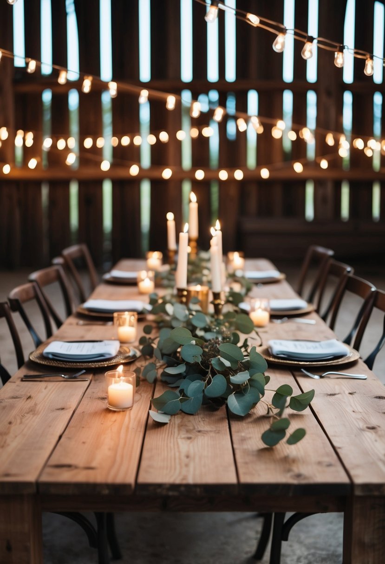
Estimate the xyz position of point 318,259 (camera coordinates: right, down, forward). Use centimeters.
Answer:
(188, -33, 935)

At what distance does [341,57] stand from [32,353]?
1.66m

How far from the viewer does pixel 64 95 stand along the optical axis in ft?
26.6

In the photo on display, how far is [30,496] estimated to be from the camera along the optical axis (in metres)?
1.20

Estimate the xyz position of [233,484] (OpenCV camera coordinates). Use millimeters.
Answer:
(77, 379, 1170)

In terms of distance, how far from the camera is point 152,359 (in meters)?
2.05

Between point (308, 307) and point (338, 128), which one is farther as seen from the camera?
point (338, 128)

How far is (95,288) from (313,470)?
2.64m

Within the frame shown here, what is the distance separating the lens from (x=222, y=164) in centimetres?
823

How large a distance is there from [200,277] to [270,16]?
18.7ft

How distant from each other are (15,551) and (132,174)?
6.94m

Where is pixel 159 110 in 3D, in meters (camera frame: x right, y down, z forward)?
(-0.44, -2.24, 8.16)

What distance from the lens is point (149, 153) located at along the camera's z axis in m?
8.29

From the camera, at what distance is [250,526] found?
2338 mm

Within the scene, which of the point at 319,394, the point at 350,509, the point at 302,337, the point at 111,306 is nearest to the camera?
the point at 350,509

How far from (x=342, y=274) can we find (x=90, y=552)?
1799 mm

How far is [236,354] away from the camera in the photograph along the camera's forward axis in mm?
1574

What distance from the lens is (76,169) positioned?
7910mm

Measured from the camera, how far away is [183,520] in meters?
2.35

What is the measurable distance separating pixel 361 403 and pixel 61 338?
46.0 inches

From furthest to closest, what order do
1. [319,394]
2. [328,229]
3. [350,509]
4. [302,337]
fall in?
[328,229] → [302,337] → [319,394] → [350,509]

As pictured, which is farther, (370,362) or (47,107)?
(47,107)

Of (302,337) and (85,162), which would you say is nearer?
(302,337)
